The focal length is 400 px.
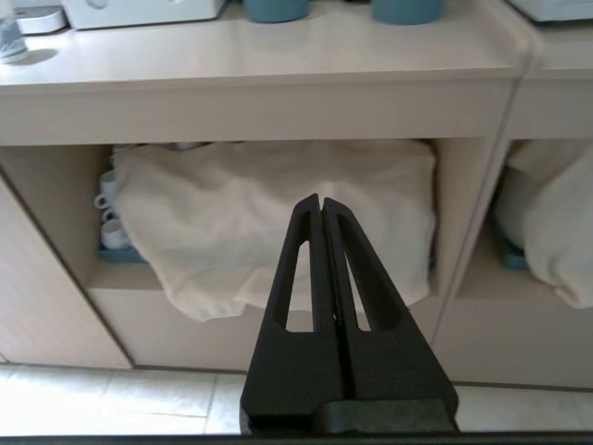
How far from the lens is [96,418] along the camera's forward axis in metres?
1.10

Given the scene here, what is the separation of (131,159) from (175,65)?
0.40 metres

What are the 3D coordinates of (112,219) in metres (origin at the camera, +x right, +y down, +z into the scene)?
(-0.469, -0.008, 1.005)

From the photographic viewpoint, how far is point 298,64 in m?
0.56

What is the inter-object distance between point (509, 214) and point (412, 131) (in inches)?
17.34

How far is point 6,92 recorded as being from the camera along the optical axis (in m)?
0.59

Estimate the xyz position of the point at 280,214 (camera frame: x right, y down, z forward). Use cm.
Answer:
(-3.6, -1.6, 83.2)

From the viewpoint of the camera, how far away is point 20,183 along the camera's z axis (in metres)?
0.73

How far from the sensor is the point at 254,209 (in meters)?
0.84

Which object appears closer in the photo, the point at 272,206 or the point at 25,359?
the point at 272,206

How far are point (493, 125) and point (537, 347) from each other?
24.75 inches

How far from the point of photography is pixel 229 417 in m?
1.07

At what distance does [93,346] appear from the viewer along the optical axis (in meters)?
1.08

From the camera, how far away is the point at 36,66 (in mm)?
630

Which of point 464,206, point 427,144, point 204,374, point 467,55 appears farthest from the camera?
point 204,374

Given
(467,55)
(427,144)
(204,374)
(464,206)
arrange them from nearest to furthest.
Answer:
(467,55)
(464,206)
(427,144)
(204,374)

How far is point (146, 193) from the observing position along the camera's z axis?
2.926 feet

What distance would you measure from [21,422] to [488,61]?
1413 mm

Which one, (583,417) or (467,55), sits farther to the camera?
(583,417)

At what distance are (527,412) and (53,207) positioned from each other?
124.6 cm

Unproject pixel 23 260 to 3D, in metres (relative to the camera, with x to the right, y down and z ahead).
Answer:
(-0.591, 0.082, 0.843)

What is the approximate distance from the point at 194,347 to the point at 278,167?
0.55 meters

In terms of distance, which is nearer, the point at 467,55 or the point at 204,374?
the point at 467,55
